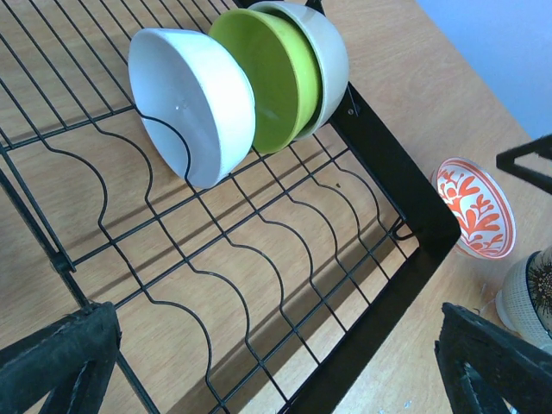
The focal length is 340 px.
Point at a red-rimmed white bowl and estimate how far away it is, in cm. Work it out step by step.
Pixel: (474, 197)
Opposite edges: (458, 158), (494, 258)
Span in pixels = √((494 − 458)² + (258 − 158)²) = 106 px
Actual span ≈ 11.3 cm
Depth = focal length × actual span / span in pixels = 340 × 11.3 / 106 = 36.2 cm
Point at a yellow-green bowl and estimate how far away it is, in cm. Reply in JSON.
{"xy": [271, 49], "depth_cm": 28.2}
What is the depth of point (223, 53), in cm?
21.3
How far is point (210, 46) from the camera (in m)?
0.210
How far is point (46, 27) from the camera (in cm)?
28.8
